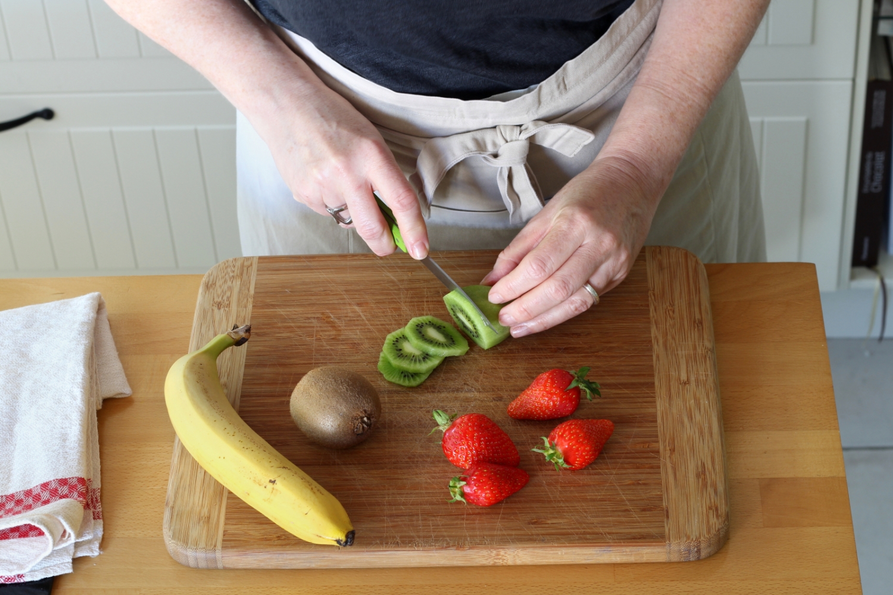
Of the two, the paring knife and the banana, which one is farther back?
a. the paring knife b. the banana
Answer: a
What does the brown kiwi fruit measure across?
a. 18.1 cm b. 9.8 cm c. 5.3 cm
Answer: c
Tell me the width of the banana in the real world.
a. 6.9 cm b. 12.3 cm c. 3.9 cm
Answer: c
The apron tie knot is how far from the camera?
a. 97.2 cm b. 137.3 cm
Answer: a
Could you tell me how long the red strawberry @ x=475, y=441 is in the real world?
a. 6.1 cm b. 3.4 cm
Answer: a
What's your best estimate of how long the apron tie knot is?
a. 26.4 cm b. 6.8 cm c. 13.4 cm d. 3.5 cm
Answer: c
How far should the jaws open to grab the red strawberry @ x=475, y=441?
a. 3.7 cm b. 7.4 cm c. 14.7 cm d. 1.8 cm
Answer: a
